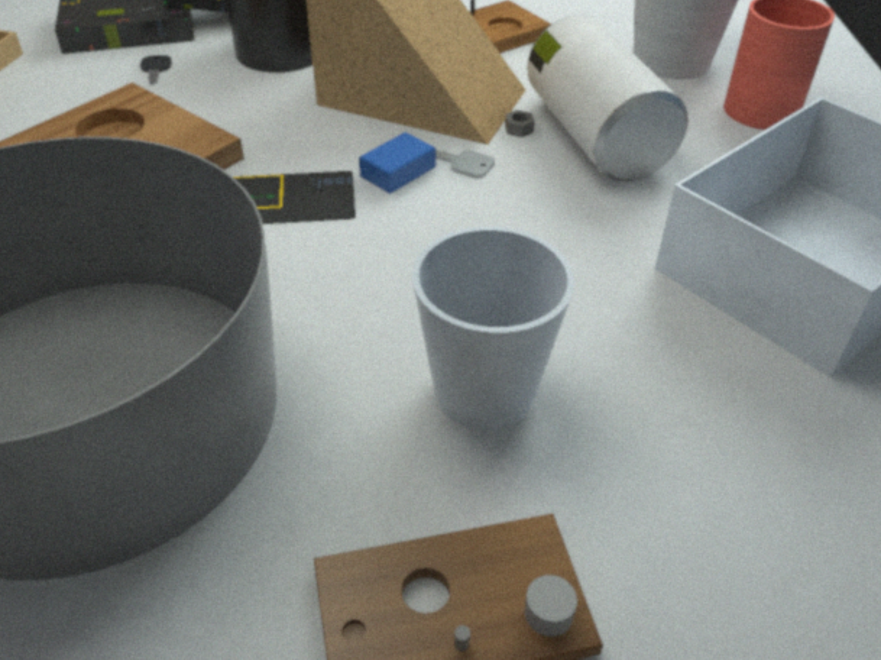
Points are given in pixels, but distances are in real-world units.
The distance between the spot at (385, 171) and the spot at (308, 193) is 5.3 cm.
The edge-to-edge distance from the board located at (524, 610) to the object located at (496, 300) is 5.4 cm.
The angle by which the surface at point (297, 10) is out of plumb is 0°.
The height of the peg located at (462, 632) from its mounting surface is 1.0 cm.
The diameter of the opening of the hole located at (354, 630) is 0.9 cm.
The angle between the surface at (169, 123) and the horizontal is 0°.
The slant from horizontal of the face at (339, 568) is 0°.
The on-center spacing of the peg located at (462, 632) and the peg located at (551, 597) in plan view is 3.7 cm.
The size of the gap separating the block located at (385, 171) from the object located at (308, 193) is 0.4 cm.
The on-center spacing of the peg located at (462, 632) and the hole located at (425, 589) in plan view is 2.7 cm.
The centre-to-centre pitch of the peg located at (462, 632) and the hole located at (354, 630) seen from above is 4.2 cm.
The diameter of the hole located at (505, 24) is 2.9 cm.
